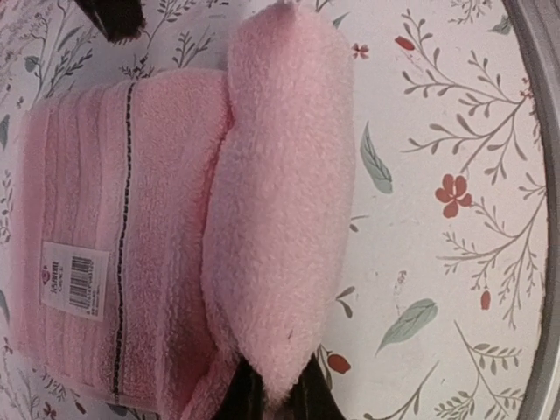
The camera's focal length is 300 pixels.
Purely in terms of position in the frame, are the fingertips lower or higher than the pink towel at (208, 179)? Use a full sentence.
In the frame, the fingertips appear lower than the pink towel at (208, 179).

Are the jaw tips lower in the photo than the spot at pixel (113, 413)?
No.

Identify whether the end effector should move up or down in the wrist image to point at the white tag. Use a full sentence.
For the fingers to point right at the white tag, the wrist-cam view says move up.

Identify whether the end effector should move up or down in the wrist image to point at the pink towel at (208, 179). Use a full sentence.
For the fingers to point right at the pink towel, the wrist-cam view says move up.

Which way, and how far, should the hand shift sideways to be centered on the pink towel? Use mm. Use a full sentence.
I need to move sideways to line up with the pink towel, and the move is 25 millimeters to the left.

